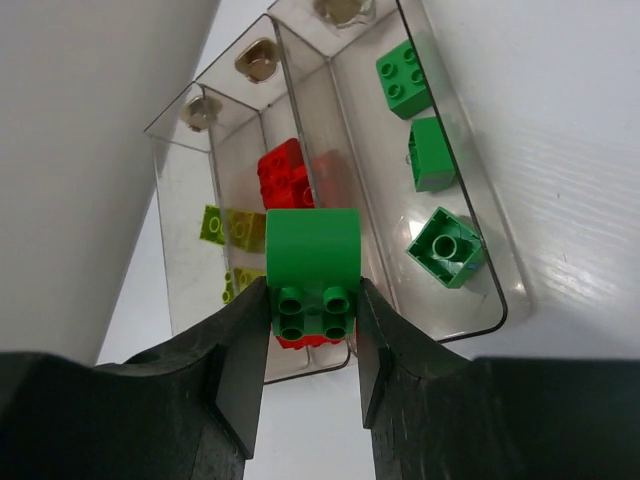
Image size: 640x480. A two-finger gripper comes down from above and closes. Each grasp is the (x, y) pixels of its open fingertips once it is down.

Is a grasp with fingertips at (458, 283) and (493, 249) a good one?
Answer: No

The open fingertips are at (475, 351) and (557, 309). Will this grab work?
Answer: No

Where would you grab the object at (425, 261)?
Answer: [[443, 302], [507, 223]]

